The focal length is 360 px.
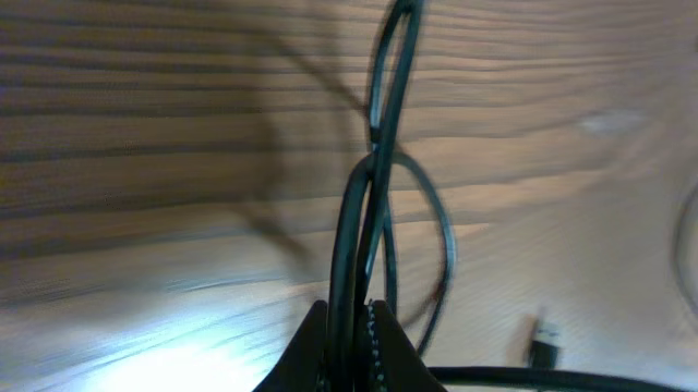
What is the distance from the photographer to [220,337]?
0.12 m

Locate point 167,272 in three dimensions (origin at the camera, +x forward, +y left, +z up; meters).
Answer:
(0.115, 0.060, -0.025)

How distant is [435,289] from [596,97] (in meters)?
0.18

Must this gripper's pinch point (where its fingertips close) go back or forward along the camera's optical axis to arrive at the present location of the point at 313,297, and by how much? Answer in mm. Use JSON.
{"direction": "forward", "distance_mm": 46}

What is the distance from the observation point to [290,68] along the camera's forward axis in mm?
131

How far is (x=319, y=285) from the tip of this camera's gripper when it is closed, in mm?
48

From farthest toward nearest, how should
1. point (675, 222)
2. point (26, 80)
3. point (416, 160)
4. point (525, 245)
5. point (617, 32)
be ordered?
point (675, 222) > point (617, 32) > point (525, 245) > point (416, 160) > point (26, 80)

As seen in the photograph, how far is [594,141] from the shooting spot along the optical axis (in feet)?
0.78

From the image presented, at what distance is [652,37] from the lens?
10.57 inches

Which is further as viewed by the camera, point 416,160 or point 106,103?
point 416,160

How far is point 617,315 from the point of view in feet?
0.88

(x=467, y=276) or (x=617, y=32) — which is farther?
(x=617, y=32)

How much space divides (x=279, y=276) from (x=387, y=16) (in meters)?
0.12

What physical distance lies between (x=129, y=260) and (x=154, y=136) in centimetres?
3.9

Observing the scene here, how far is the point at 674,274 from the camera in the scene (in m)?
0.32

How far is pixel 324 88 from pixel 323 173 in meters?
0.03

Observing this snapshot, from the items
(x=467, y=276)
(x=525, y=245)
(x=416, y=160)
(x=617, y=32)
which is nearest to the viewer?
(x=416, y=160)

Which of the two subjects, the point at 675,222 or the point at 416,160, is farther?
the point at 675,222

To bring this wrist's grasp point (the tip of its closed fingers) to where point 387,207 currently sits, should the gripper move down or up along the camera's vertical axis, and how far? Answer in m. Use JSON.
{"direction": "up", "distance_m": 0.029}

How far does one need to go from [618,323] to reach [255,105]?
12.23 inches

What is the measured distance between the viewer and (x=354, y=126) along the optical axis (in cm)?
14.6

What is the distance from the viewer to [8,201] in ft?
0.31

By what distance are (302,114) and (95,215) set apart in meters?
0.07

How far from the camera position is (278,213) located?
13.2 centimetres

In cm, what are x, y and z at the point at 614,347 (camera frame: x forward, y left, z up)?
(27.1, -20.3, -11.7)

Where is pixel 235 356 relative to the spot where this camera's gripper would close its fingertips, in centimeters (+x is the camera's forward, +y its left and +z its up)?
(3.2, 4.1, -2.4)

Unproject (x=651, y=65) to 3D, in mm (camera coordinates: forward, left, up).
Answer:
(270, -231, 101)
